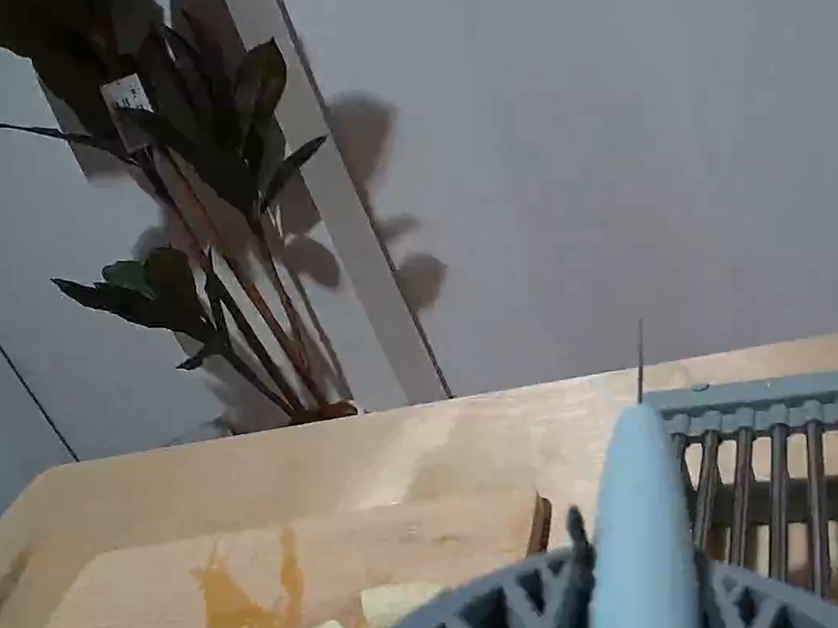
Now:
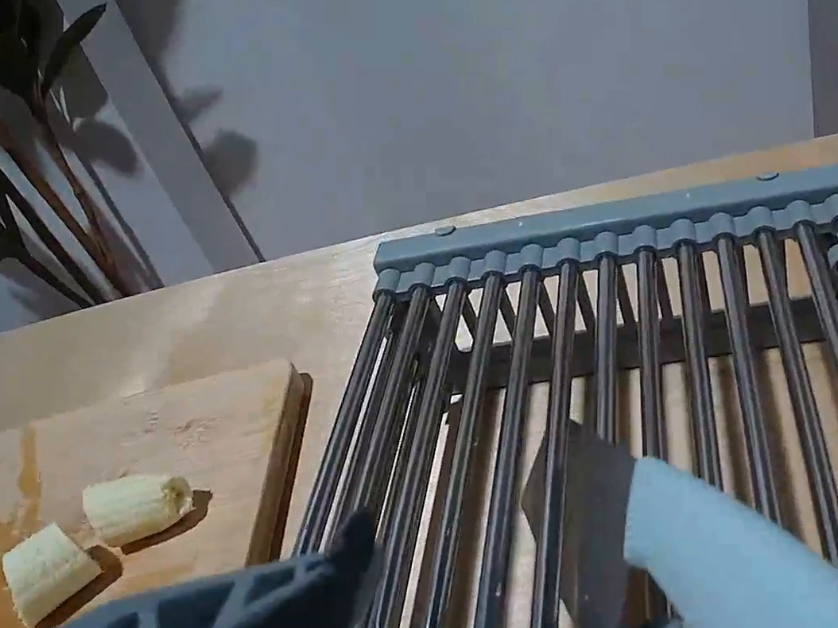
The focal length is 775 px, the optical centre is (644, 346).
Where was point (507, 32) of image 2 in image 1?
[681, 176]
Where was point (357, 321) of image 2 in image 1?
[593, 454]
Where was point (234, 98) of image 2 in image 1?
[430, 225]
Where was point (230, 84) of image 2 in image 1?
[427, 212]
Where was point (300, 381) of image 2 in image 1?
[542, 506]
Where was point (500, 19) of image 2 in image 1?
[676, 164]
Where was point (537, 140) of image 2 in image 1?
[702, 275]
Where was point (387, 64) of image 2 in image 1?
[569, 201]
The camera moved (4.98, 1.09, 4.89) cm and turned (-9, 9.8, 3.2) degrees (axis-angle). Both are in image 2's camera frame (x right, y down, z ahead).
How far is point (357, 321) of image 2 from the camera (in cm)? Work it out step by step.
In image 1: (593, 454)
Lens distortion: small
Without the rotation = (593, 454) rotated by (9, -9.8, -3.2) degrees = (461, 339)
Parallax in x = 461 − 357 = 104 px
Pixels from centre = 461 − 644 = -183 px
Depth = (focal length × move right − pixels from centre × move ahead) ÷ parallax = (775 × 4.98 − (-183) × 4.89) ÷ 104 = (3859.5 − (-894.87)) ÷ 104 = 4754.37 ÷ 104 = 45.7 cm
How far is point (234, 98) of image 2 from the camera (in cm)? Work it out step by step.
In image 1: (430, 225)
Lens distortion: too large to triangulate
Depth by eye ≈ 156.1 cm
